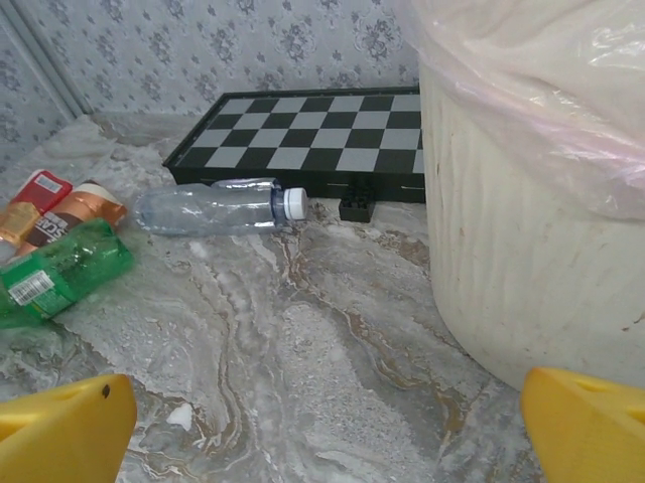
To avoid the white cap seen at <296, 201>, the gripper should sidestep right.
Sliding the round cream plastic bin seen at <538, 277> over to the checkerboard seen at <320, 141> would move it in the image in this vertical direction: up.
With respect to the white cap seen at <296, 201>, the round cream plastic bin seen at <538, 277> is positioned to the right in the frame.
